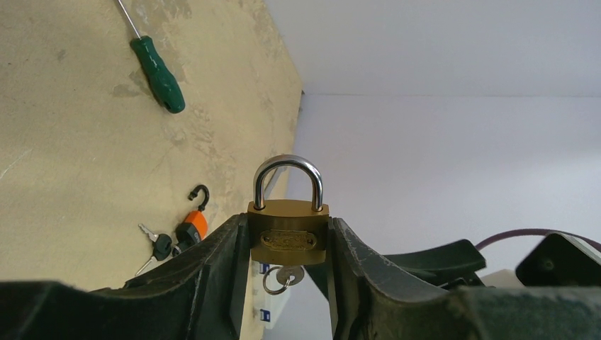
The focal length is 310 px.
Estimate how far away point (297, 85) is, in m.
0.85
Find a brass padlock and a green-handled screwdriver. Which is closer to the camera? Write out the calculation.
Brass padlock: at (286, 221), depth ≈ 12.9 cm
Green-handled screwdriver: at (166, 90), depth ≈ 33.9 cm
Compare the depths: 12.9 < 33.9
Closer to the camera: brass padlock
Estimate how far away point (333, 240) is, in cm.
11.8
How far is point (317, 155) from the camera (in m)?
0.90
